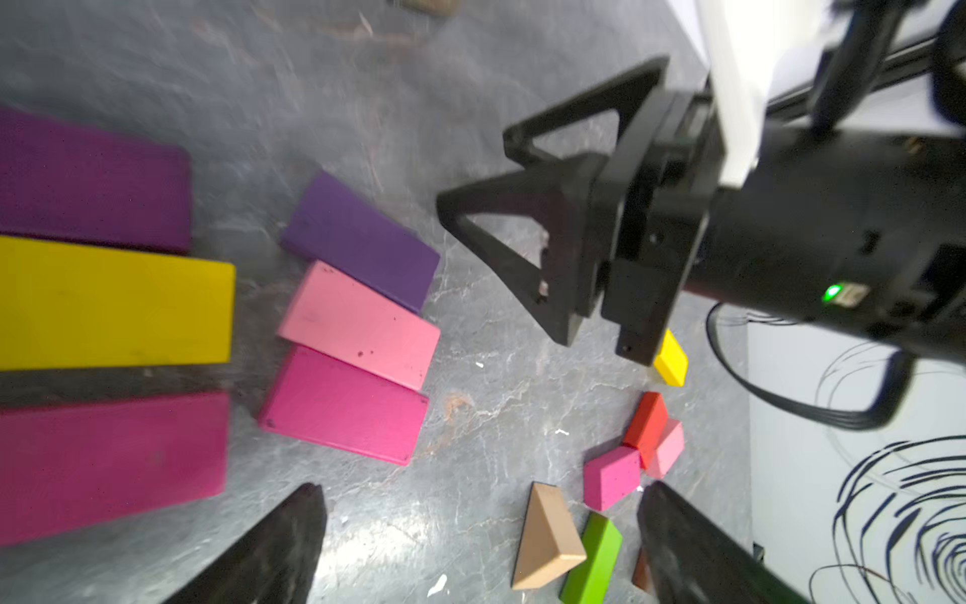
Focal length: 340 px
If the end effector should aim straight at the magenta-purple brick, what in-plane move is needed, in millimeters? Roughly is fine.
=> left by 103, up by 75
How far back from the lens is the magenta-purple brick, in millimeters? Roughly is fine.
=> 90
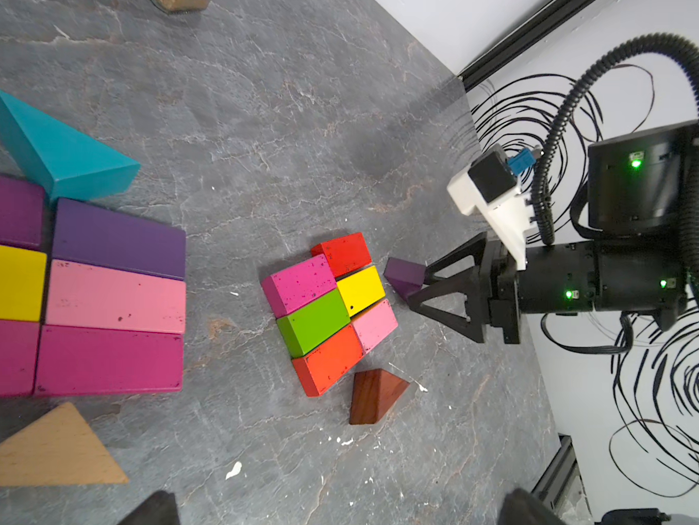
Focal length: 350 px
How far back from the lens is the tan triangle at (43, 457), in millimeters? Roughly is fine.
=> 130
